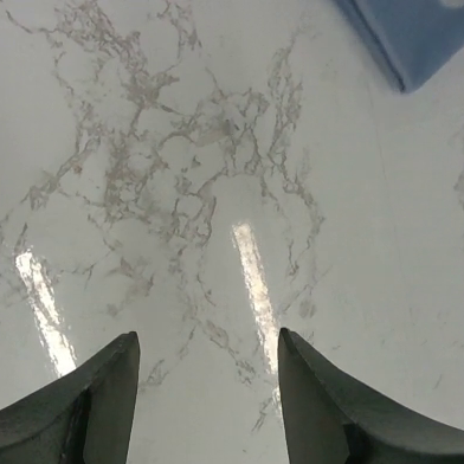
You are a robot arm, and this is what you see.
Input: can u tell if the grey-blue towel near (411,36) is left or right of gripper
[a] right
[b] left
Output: a
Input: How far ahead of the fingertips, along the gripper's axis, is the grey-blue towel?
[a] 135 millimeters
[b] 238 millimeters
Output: b
